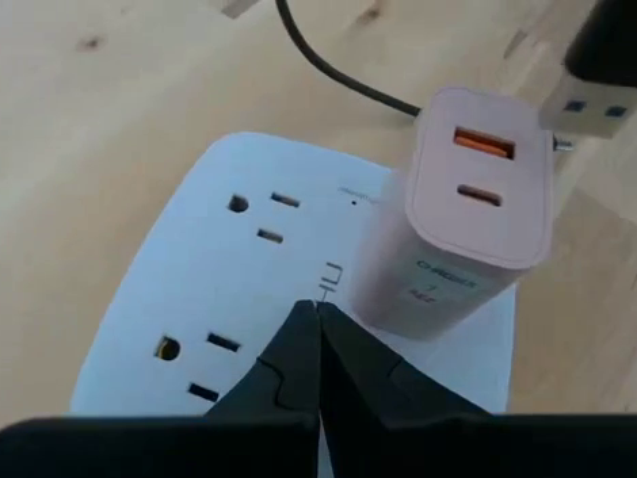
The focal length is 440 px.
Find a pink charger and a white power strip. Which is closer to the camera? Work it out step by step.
Pink charger: pixel (460, 229), depth ~ 7.5 cm
White power strip: pixel (235, 259), depth ~ 11.2 cm
Compare the depths: 7.5 < 11.2
Closer: pink charger
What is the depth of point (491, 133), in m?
0.09
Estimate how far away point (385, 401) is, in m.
0.06
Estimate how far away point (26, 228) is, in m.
0.16
